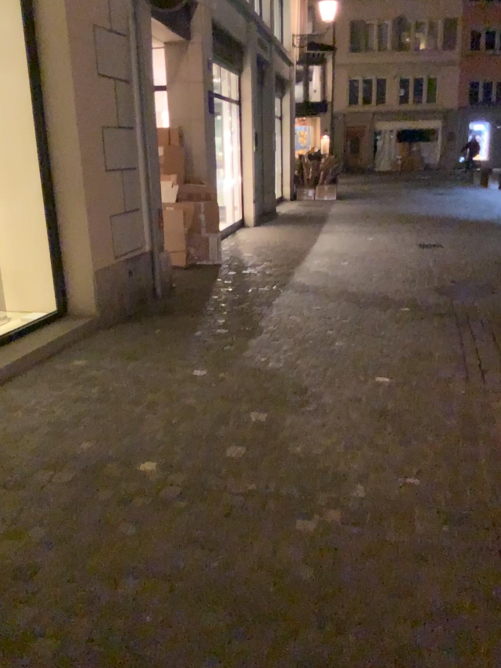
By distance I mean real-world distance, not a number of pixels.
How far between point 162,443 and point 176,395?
0.63 metres

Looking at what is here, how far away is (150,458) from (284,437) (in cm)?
68

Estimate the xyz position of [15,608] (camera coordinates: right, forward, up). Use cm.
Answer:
(-74, 199, -86)

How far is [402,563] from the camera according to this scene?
7.22 feet

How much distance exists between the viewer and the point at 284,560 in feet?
7.30

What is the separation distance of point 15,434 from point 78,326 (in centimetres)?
185

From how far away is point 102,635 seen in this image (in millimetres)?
1873

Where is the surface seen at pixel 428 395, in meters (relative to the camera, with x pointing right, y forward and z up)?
(1.05, 3.70, -0.36)

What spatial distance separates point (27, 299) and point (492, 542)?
12.5 ft

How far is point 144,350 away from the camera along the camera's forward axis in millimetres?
4520

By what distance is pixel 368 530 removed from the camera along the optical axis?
239 centimetres

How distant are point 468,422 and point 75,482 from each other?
201cm

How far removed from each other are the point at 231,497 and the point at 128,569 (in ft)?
1.92

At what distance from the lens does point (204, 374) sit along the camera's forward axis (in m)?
4.05

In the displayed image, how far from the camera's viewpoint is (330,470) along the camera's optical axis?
285 centimetres

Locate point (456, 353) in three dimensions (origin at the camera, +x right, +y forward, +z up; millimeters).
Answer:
(1463, 4472, -139)

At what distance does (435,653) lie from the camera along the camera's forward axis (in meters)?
1.80

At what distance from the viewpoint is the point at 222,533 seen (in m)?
2.39
